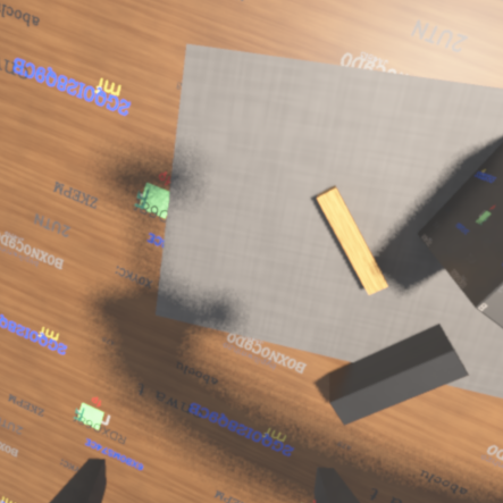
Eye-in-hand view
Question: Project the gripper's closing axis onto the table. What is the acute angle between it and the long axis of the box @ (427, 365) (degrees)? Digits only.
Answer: 36

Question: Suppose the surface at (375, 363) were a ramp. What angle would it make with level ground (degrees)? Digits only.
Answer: 90

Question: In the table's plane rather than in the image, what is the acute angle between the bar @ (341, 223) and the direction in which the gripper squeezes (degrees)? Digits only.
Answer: 57

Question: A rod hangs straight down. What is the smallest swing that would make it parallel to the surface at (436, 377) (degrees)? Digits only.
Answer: 90

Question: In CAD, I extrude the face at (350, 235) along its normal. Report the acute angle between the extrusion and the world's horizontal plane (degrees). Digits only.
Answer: 90

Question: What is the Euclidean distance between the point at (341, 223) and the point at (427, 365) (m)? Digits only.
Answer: 0.139

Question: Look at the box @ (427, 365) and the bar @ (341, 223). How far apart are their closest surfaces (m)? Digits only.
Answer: 0.062

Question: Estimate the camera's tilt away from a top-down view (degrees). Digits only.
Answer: 18

